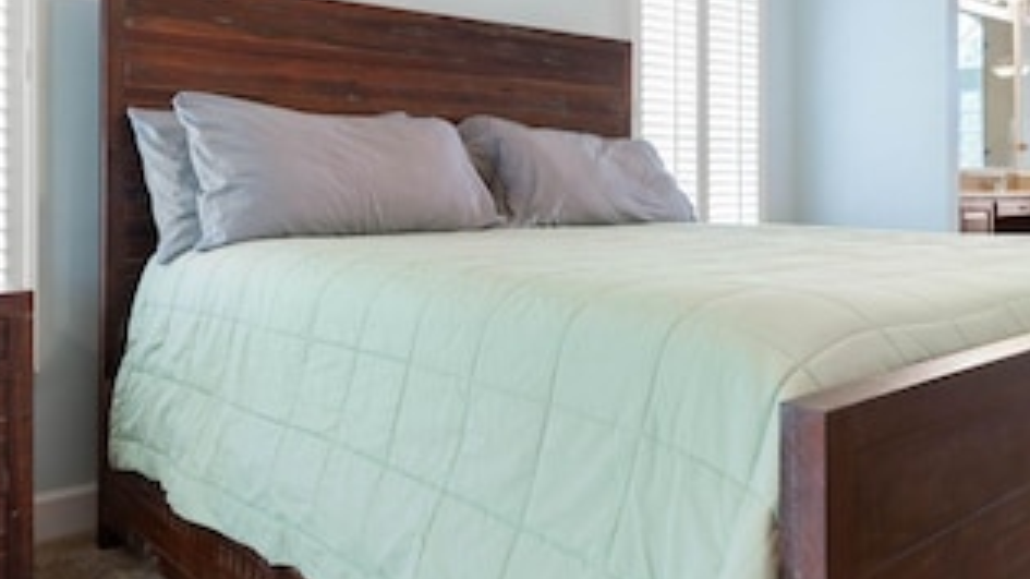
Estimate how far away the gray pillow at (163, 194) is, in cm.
243.9
